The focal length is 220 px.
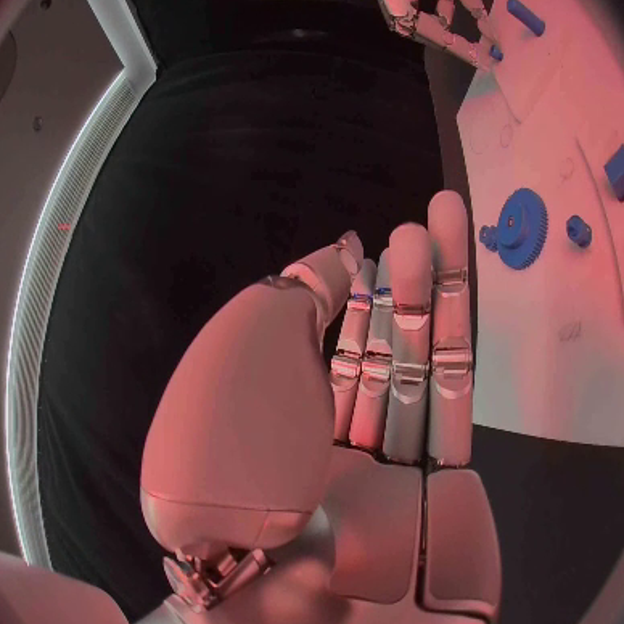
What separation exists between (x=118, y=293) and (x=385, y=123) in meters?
1.180

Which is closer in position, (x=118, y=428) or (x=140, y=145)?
(x=118, y=428)

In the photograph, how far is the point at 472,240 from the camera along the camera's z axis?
236mm

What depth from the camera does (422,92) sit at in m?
0.762

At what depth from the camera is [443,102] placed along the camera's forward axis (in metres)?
0.309

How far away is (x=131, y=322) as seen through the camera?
0.630m

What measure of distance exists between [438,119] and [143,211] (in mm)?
1010

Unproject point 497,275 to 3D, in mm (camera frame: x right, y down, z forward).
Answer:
(195, -31, 183)

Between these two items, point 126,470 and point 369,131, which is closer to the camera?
point 126,470

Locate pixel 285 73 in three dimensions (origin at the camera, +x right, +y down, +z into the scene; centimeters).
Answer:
(-11.8, -90.5, 80.7)

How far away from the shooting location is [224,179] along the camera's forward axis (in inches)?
27.89

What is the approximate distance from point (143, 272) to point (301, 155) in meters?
0.666

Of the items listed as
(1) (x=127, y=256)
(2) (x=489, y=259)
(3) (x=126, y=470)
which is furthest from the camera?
(1) (x=127, y=256)

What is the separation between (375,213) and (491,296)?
0.524 m

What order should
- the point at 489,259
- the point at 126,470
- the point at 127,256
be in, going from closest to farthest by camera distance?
the point at 489,259 < the point at 126,470 < the point at 127,256

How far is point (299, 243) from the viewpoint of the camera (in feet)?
2.118

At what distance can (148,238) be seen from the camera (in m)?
0.685

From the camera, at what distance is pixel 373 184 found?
683mm

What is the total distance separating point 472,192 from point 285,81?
0.968 meters

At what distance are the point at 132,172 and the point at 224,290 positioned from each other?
778 millimetres

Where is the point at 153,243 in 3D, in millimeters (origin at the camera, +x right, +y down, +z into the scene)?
(-587, -207, 679)

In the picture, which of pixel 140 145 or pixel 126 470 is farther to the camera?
pixel 140 145

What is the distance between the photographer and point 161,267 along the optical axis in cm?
65.8
